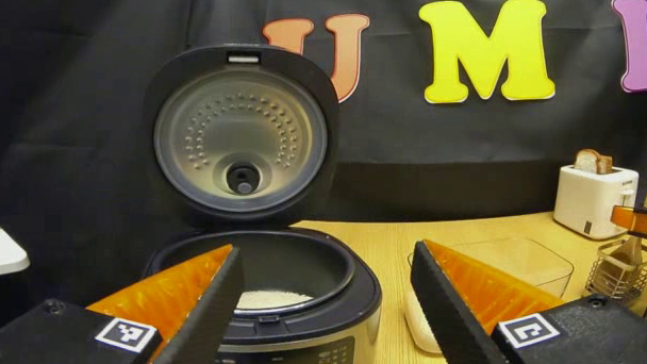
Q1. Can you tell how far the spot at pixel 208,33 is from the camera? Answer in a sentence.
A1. From the lens, the spot at pixel 208,33 is about 35.5 in away.

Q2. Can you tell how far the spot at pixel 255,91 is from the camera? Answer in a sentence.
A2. From the lens, the spot at pixel 255,91 is about 12.7 in away.

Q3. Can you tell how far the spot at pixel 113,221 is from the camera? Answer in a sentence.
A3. From the lens, the spot at pixel 113,221 is about 33.4 in away.

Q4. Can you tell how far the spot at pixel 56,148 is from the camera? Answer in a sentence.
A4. From the lens, the spot at pixel 56,148 is about 27.3 in away.

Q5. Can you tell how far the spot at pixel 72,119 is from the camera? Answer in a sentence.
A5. From the lens, the spot at pixel 72,119 is about 28.0 in away.

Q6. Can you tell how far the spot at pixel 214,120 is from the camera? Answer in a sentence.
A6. From the lens, the spot at pixel 214,120 is about 13.3 in away.

